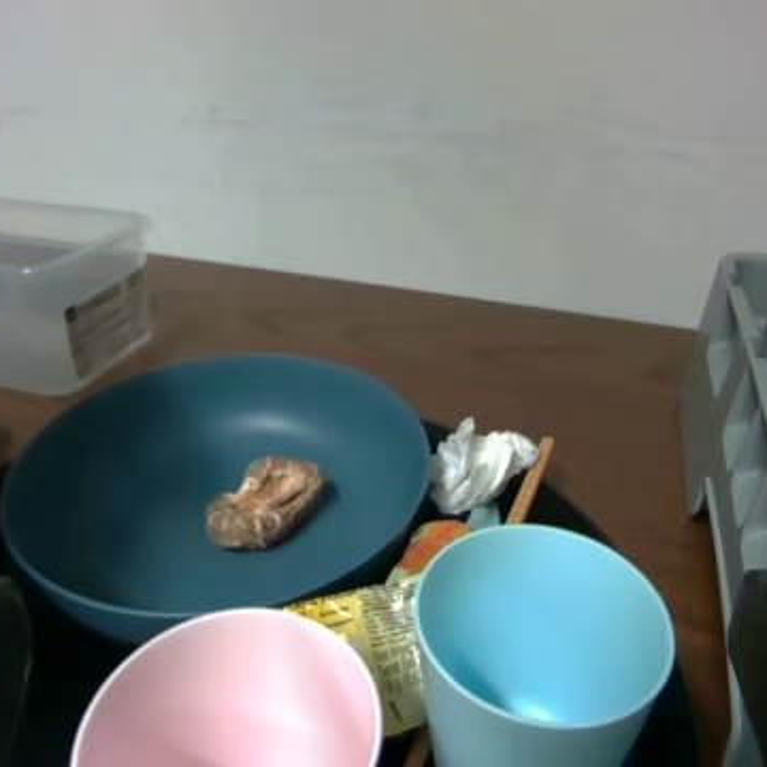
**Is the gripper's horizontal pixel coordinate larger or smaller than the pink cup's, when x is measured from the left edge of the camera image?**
Larger

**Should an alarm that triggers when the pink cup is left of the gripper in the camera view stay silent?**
No

